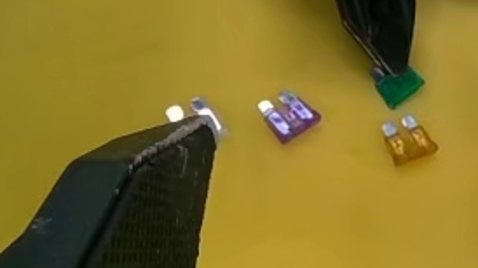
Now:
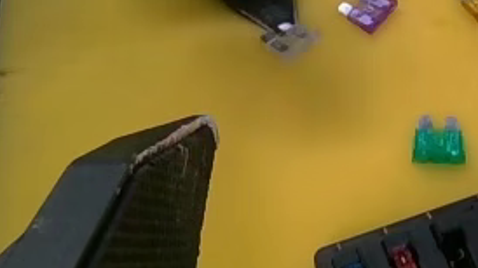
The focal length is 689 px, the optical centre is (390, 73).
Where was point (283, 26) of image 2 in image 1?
[196, 106]
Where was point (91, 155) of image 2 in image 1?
on the gripper
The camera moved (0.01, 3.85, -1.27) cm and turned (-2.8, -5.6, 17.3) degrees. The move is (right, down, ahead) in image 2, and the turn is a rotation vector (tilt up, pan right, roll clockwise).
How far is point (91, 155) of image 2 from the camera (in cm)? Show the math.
Same point in image 1: it moves with the camera, so can't triangulate
Depth by eye ≈ 7.9 cm
